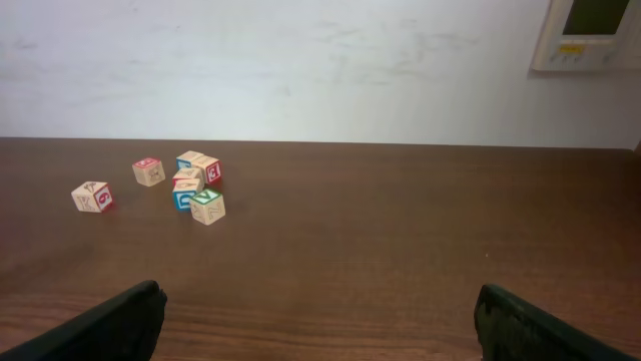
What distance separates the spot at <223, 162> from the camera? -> Estimated at 56 centimeters.
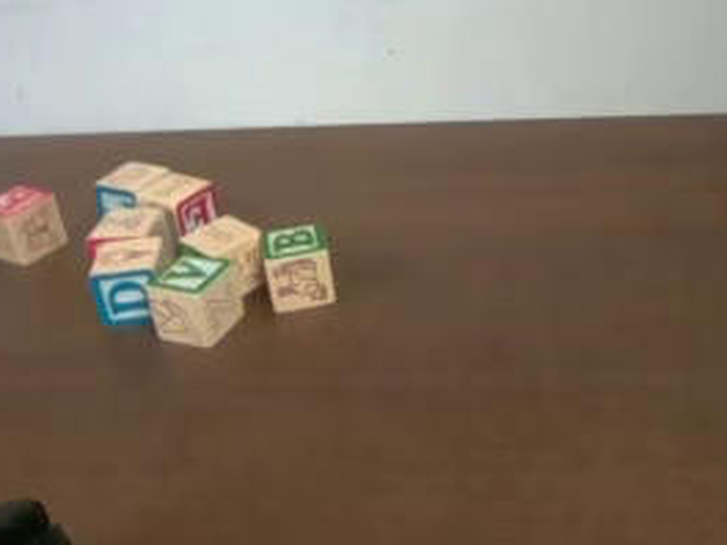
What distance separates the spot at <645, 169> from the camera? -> Estimated at 54 centimeters.
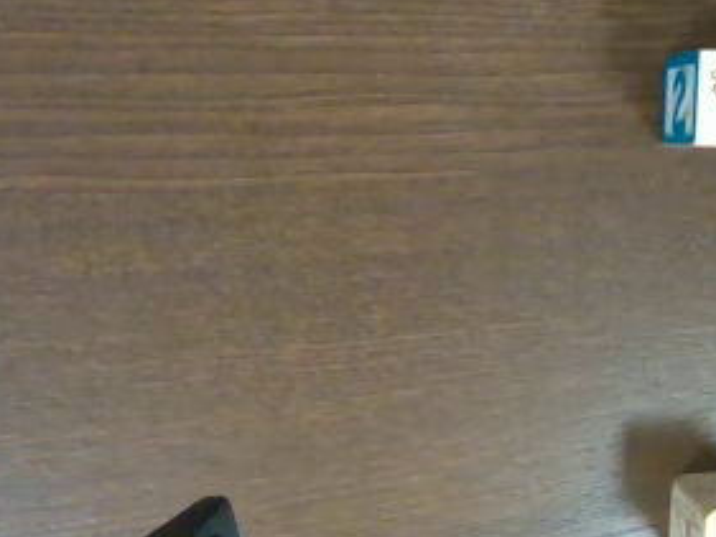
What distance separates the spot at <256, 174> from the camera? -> Estimated at 27 centimeters.
